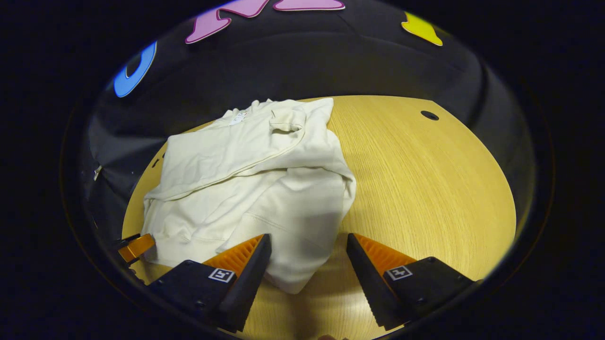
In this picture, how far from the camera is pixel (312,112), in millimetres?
288 mm

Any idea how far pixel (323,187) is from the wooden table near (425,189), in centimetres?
15.7 cm

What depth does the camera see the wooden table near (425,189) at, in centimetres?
17.0 cm

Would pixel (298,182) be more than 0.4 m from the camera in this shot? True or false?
false

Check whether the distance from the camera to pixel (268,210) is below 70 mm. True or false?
false

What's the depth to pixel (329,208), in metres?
0.161 m

